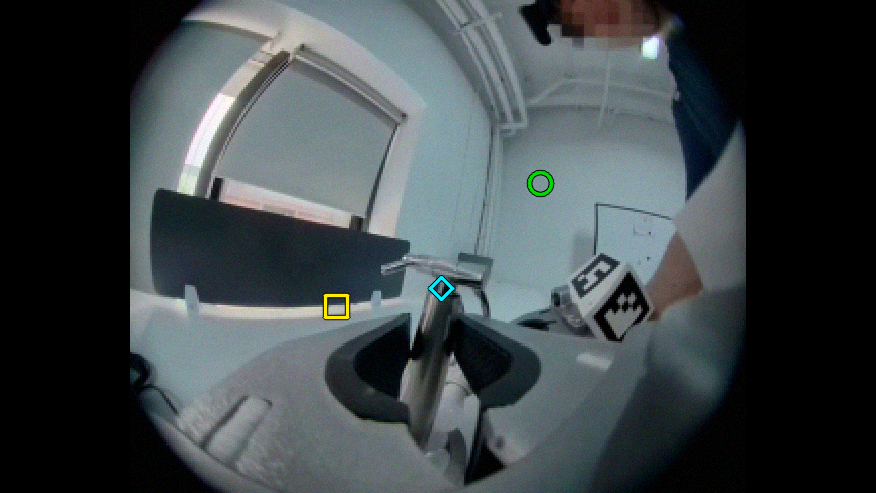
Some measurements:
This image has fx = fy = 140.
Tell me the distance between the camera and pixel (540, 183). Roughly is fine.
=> Approximately 1.48 m.
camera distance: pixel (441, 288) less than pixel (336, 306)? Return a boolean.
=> True
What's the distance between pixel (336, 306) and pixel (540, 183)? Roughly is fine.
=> Approximately 2.15 m.
